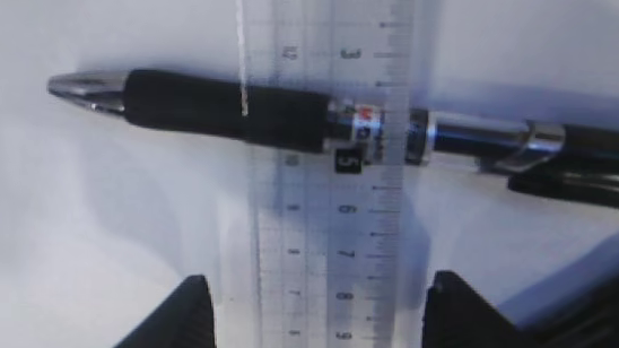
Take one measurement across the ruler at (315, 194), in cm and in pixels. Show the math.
True span: about 3.1 cm
Edges: (253, 194), (401, 194)
Span in the image = 401 - 253 = 148 px
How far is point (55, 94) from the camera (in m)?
0.109
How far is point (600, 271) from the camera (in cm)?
12.0
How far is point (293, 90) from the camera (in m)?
0.107
